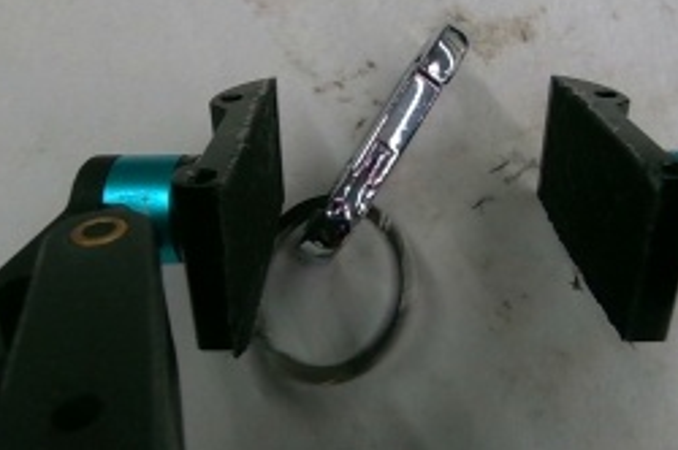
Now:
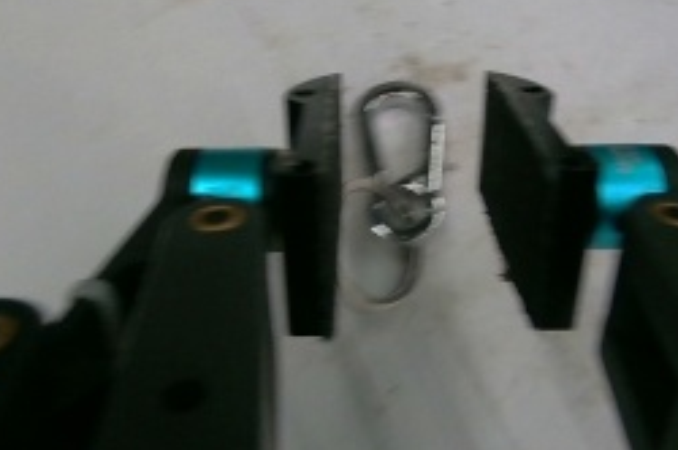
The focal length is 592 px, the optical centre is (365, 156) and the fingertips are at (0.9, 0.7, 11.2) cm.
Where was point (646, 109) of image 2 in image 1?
out of view
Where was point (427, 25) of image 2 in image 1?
out of view
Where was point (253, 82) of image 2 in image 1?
[244, 62]
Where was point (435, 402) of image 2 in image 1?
out of view
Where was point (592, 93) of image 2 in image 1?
out of view
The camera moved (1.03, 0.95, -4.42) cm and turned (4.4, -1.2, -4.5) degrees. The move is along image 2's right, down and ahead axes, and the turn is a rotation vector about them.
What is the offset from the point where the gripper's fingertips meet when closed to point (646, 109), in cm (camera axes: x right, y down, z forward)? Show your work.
Match in image 1: out of view, so can't triangulate
Depth by eye ≈ 16.1 cm
Right of the camera = (x - centre x) * depth / focal length = (646 - 365) * 16.1 / 592 = 7.6 cm
Down from the camera = (y - centre y) * depth / focal length = (109 - 156) * 16.1 / 592 = -1.3 cm
From the fingertips = (right, down, depth) - fingertips = (7.6, -1.3, 16.1) - (0.9, 0.7, 11.2) = (6.7, -2.0, 4.9) cm
Between the fingers? no
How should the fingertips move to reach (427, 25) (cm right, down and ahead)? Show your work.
Match in image 1: out of view, so can't triangulate
Depth by eye ≈ 17.7 cm
Right of the camera = (x - centre x) * depth / focal length = (427 - 365) * 17.7 / 592 = 1.9 cm
Down from the camera = (y - centre y) * depth / focal length = (25 - 156) * 17.7 / 592 = -3.9 cm
From the fingertips = (right, down, depth) - fingertips = (1.9, -3.9, 17.7) - (0.9, 0.7, 11.2) = (1.0, -4.6, 6.5) cm
Between the fingers? no
